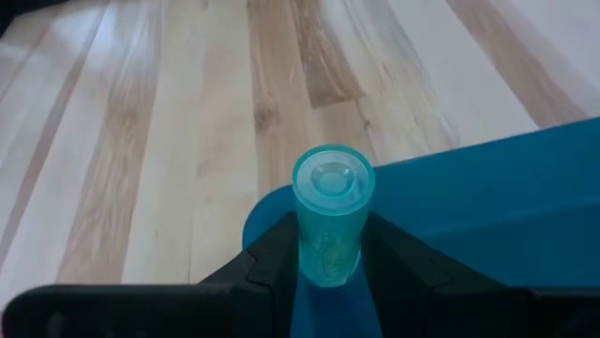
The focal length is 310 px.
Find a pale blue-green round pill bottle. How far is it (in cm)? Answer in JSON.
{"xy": [332, 176], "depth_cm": 9.0}
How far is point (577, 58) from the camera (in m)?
0.205
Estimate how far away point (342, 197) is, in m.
0.087
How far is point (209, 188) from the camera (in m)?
0.203
